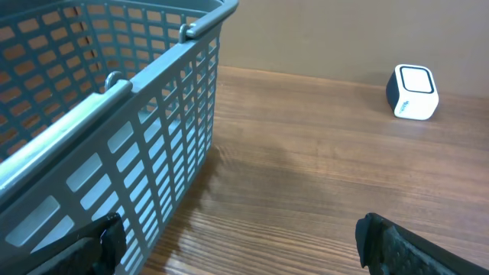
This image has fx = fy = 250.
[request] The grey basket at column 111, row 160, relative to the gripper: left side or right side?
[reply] left
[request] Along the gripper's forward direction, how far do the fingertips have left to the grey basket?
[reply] 85 mm
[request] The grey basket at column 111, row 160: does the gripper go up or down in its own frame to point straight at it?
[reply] down
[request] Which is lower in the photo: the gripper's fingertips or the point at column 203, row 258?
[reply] the point at column 203, row 258
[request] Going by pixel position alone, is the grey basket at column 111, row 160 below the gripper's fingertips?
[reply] no
